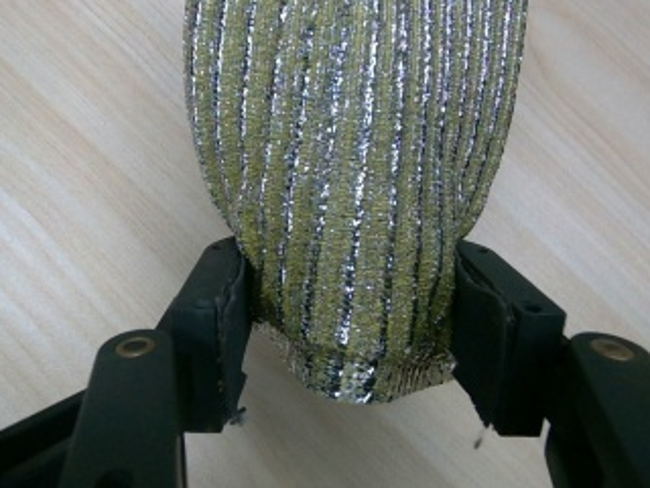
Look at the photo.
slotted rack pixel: No slotted rack visible.
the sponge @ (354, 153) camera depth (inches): 2.9
